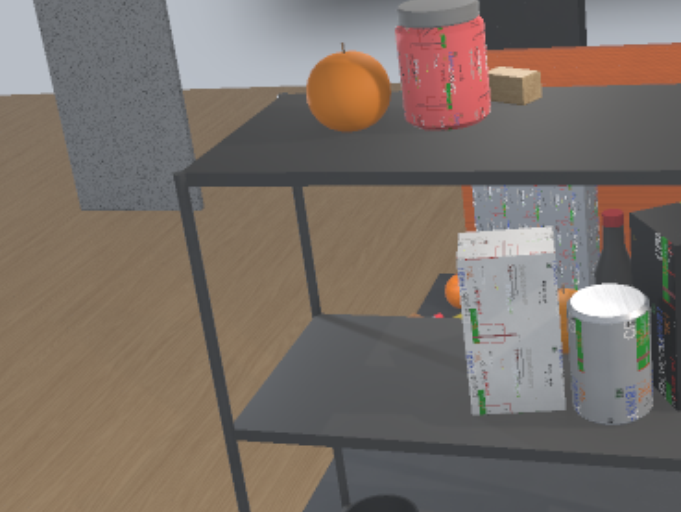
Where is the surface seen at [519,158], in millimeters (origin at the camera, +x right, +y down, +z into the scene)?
(147, -81, 916)

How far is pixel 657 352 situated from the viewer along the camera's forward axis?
3.375ft

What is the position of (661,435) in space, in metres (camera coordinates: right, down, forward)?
(0.284, 0.159, 0.983)

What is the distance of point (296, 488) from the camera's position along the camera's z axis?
289.6 centimetres

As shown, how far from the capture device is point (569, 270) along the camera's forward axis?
1789 mm

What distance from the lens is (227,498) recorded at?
2903mm

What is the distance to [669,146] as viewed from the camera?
89.4cm

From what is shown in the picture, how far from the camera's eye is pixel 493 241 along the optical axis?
3.347 feet

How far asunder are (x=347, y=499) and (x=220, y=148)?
54.6 centimetres

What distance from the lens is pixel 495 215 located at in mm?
1829

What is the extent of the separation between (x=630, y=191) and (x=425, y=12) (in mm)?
1224

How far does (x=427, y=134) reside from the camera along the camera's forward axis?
1007 mm
